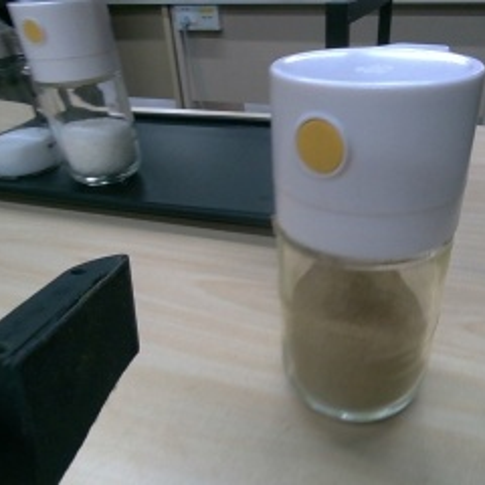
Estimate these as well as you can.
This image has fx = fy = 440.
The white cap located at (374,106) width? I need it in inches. 2in.
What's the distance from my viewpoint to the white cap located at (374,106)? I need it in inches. 4in.
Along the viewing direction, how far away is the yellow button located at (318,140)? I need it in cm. 11cm.
